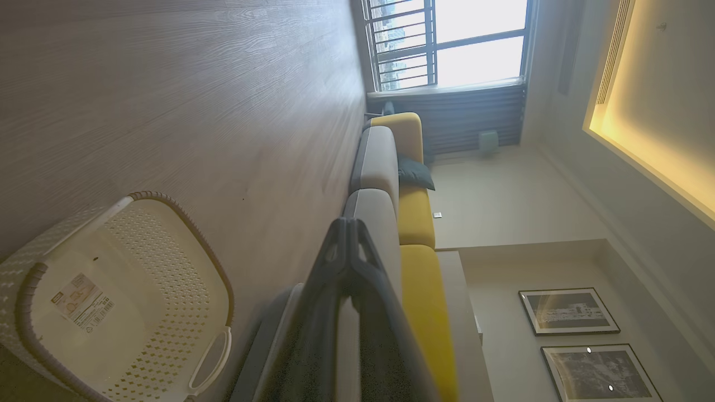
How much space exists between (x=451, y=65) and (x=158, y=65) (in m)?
3.83

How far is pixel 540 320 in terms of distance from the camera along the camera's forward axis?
231.3cm

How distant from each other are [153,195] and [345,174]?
175.8 centimetres

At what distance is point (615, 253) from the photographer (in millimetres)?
2403

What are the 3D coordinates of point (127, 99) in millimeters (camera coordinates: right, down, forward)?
(-429, -180, 505)

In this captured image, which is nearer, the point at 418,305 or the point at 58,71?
the point at 58,71

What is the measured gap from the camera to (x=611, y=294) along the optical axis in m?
2.38

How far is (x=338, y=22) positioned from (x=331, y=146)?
4.341 feet

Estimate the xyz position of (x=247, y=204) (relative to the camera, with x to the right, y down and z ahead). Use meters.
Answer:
(-0.332, 0.033, 0.846)

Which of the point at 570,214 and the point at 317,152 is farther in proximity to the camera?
the point at 570,214

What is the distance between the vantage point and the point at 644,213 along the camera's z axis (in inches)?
93.30

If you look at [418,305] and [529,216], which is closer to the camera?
[418,305]

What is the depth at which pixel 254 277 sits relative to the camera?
850 millimetres

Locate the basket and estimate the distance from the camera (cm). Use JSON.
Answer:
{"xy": [167, 252], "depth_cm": 46.8}

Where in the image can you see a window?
[446,44]

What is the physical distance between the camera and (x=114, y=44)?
0.48m

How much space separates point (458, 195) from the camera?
324.8cm

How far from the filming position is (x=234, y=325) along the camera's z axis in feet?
2.41

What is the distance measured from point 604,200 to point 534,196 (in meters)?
0.67
